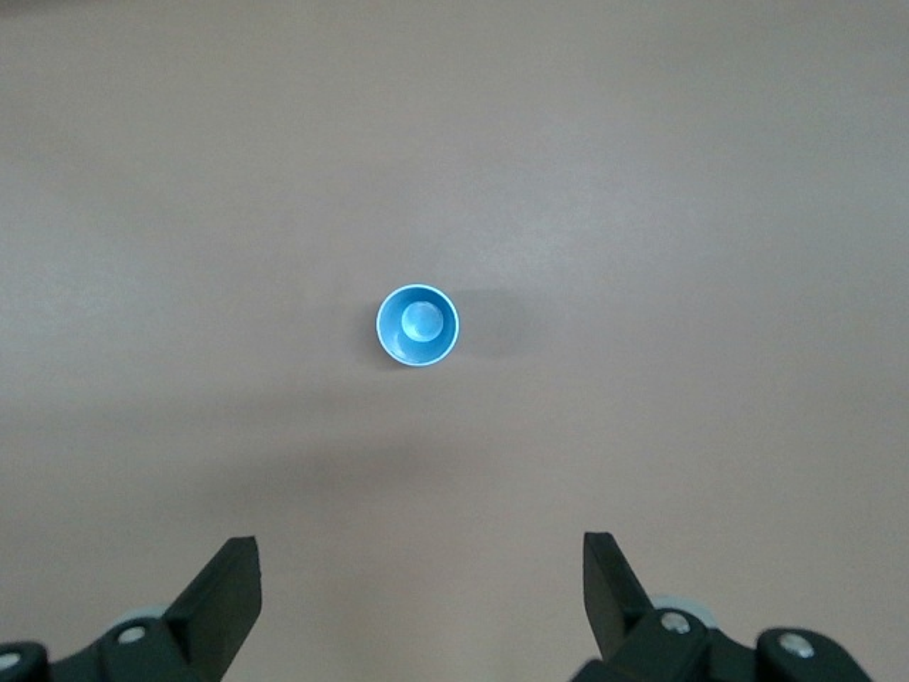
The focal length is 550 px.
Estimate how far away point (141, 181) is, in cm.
61.6
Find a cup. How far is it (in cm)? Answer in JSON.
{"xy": [416, 327], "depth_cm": 62.7}
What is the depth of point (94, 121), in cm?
61.1
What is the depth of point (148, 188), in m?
0.617
